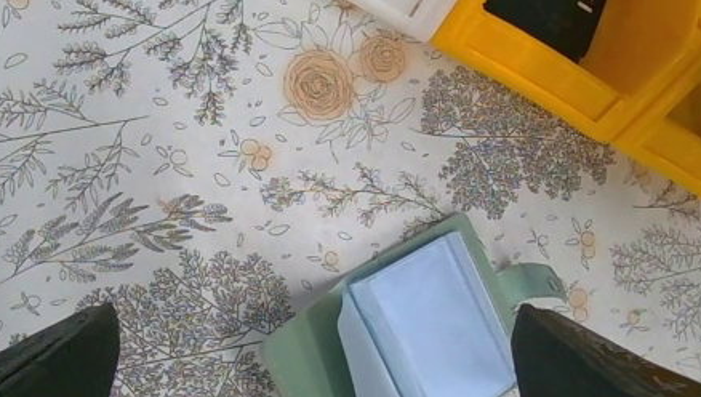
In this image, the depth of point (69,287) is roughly 32 cm.
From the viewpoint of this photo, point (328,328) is 32 cm away.
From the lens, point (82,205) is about 33 cm away.
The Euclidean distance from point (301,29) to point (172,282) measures 15 cm.
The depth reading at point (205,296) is 34 cm.
